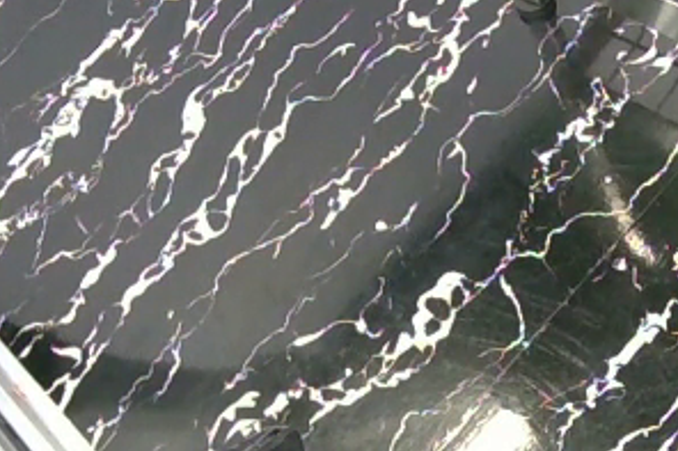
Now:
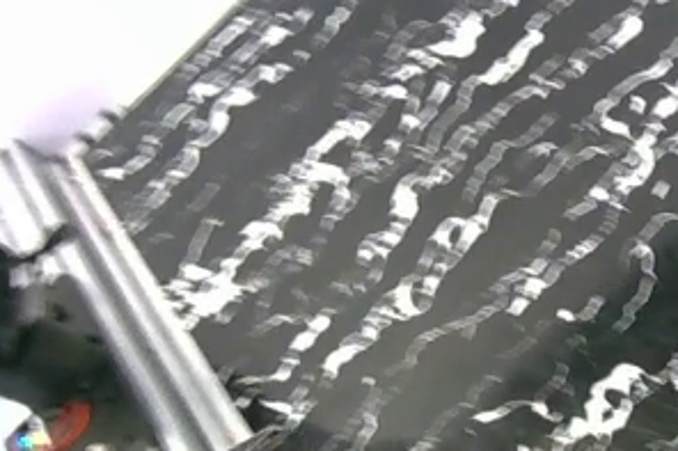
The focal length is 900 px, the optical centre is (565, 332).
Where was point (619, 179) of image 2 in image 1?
[427, 77]
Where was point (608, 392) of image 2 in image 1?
[429, 302]
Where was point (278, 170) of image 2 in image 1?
[44, 89]
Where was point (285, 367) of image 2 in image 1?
[70, 308]
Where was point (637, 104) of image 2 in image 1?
out of view
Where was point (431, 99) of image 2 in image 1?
[213, 0]
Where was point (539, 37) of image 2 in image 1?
out of view
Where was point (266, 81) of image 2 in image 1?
out of view
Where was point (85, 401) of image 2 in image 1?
out of view
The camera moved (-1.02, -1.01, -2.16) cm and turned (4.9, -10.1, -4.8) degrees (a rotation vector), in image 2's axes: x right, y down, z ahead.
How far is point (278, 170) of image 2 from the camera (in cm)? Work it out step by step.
In image 1: (44, 89)
Lens distortion: too large to triangulate
Depth by eye ≈ 67.3 cm
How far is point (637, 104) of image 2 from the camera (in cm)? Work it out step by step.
In image 1: out of view, so can't triangulate
Depth by eye ≈ 57.4 cm
